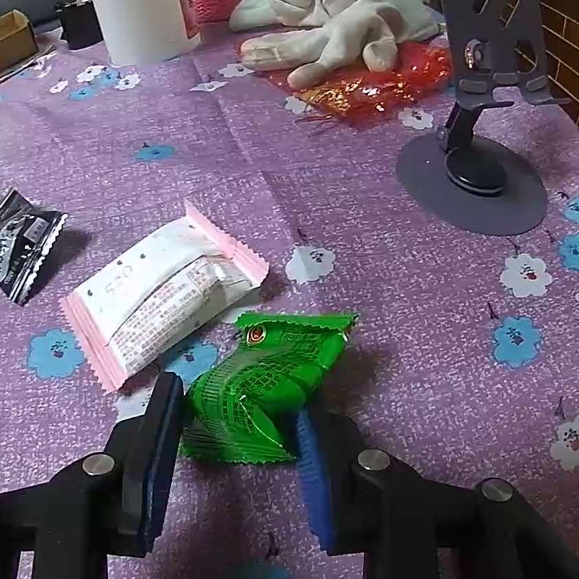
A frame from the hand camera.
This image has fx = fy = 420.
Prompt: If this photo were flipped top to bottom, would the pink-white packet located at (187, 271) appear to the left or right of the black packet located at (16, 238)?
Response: Right.

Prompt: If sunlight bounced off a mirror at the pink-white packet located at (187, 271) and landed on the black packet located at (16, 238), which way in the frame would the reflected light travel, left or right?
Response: Left.

